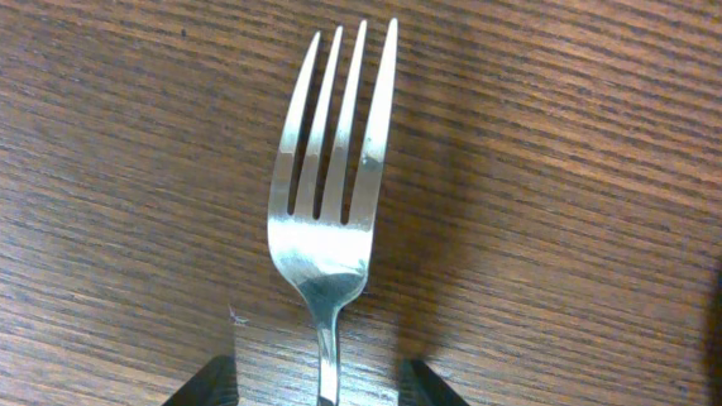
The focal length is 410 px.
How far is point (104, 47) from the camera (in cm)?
8.6
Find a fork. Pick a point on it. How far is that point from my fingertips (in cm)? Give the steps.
Where the fingertips would meet: at (312, 376), depth ≈ 9.5 cm
Fork: at (321, 244), depth ≈ 9.0 cm
Forward = object depth - fingertip depth = 9.0 - 9.5 = -0.5 cm
Right of the fingertips ≈ 0.2 cm
Down from the fingertips ≈ -3.1 cm
Total distance = √(forward² + right² + down²) = √((-0.5)² + 0.2² + (-3.1)²) = 3.1 cm
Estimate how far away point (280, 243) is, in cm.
9.2
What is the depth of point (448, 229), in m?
0.094
